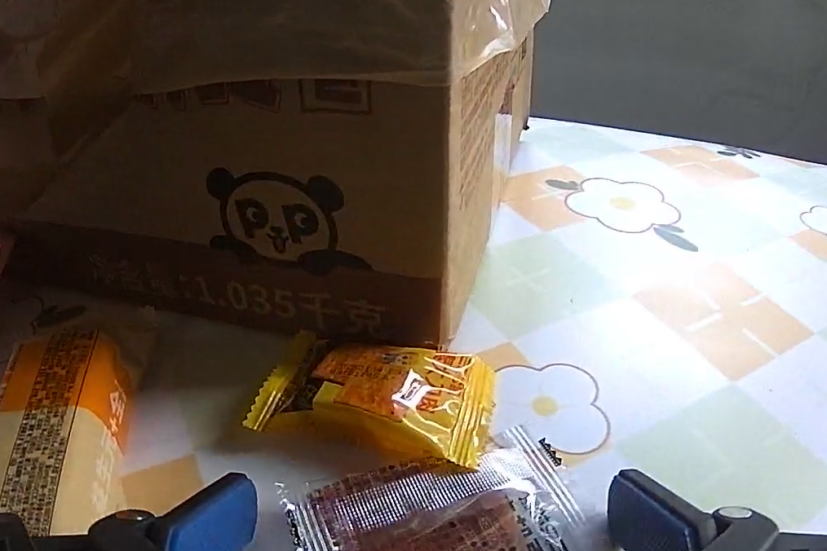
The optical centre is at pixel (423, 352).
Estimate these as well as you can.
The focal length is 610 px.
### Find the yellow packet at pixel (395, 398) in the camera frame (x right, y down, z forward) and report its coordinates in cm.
(-1.0, 1.9, 17.2)

